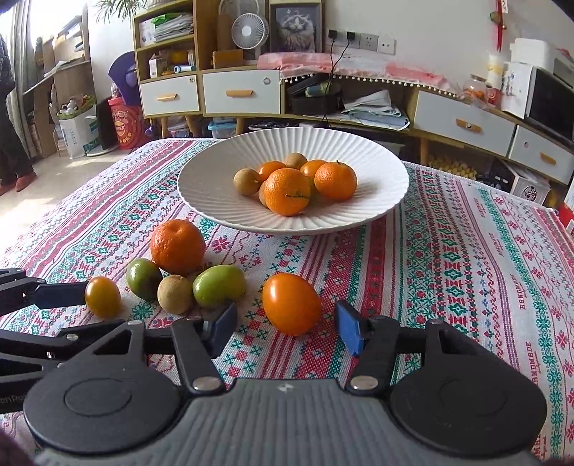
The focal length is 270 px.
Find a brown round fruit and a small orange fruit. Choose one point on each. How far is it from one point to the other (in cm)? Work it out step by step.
Brown round fruit: pixel (246, 180), depth ≈ 23.3 cm
Small orange fruit: pixel (335, 178), depth ≈ 21.3 cm
Offset in the image plane ≈ 7.6 cm
Depth offset = 23.3 - 21.3 = 2.0 cm
Total distance = √(offset in the image plane² + depth offset²) = √(7.6² + 2.0²) = 7.9 cm
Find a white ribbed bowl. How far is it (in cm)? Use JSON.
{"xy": [206, 188], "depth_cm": 22.9}
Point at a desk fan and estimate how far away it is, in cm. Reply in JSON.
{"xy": [250, 31], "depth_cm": 89.8}
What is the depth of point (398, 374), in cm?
13.1
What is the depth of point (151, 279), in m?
0.165
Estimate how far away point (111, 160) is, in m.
1.261
